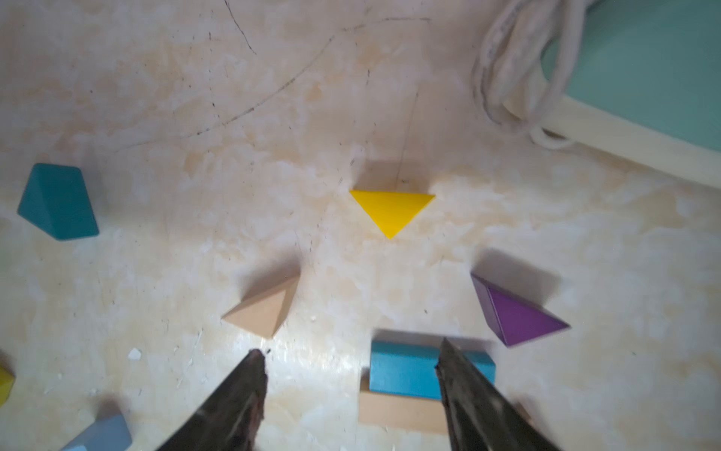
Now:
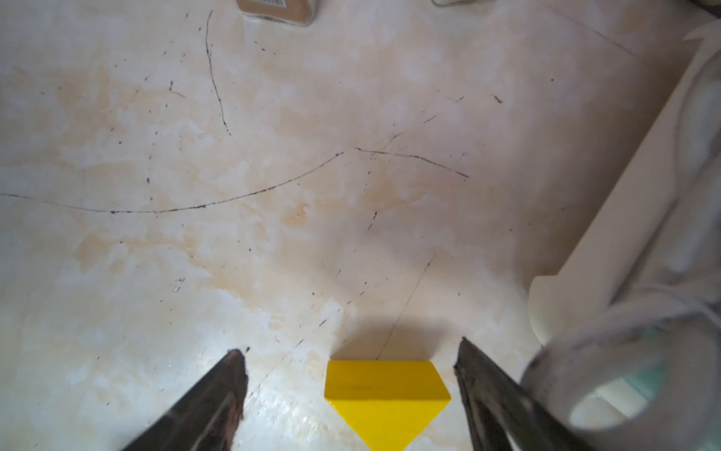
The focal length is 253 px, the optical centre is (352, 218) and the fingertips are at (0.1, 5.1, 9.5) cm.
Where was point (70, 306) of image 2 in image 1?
[190, 203]
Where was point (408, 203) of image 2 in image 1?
[390, 55]
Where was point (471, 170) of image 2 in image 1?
[430, 13]
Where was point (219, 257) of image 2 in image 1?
[271, 140]
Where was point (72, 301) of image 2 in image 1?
[190, 199]
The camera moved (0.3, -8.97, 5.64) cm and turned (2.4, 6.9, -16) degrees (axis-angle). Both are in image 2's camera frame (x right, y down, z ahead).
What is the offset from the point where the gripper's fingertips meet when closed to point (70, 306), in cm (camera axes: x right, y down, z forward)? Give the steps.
Match in image 1: (190, 203)
Lens distortion: small
Without the rotation = (190, 203) rotated by (-2.4, -6.9, 16) degrees = (155, 160)
Parallax in y = 160 − 306 = -146 px
Pixels from centre = 160 − 218 = -58 px
Depth = (focal length × move down − pixels from centre × move ahead) / parallax = (253 × (-8.97) − (-58) × 5.64) / (-146) = (-2269.41 − (-327.12)) / (-146) = -1942.29 / (-146) = 13.3 cm
Right of the camera ≈ -14.9 cm
Down from the camera ≈ 4.4 cm
Offset = (right, down, depth) − fingertips = (-14.9, 4.4, 13.3) − (0.1, 5.1, 9.5) = (-15.0, -0.7, 3.8) cm
Would closing now pinch that exact spot? no
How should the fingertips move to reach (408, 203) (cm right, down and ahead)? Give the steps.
Match in image 1: (390, 55)
Lens distortion: small, but non-square pixels can throw off triangulation
Depth by eye ≈ 14.3 cm
Right of the camera = (x − centre x) × depth / focal length = (408 − 352) × 14.3 / 253 = 3.2 cm
Down from the camera = (y − centre y) × depth / focal length = (203 − 218) × 14.3 / 253 = -0.8 cm
Offset = (right, down, depth) − fingertips = (3.2, -0.8, 14.3) − (0.1, 5.1, 9.5) = (3.1, -5.9, 4.8) cm
Would closing now pinch that exact spot? no
